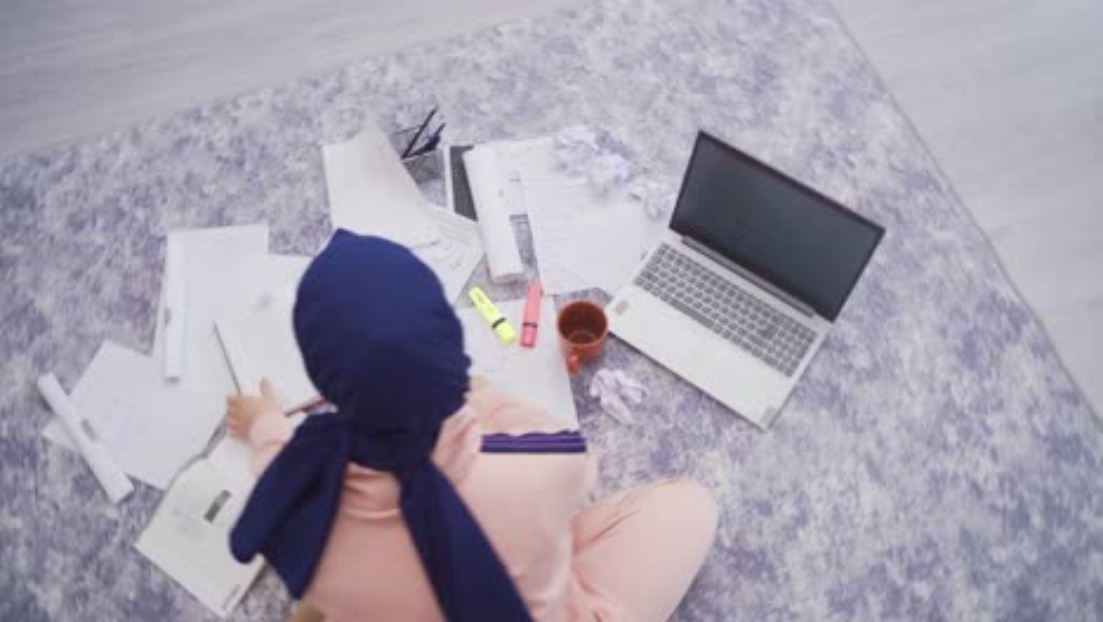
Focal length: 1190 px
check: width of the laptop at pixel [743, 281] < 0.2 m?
No
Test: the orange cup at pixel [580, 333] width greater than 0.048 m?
Yes
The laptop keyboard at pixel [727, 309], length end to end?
0.31 m
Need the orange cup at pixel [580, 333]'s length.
0.12 m
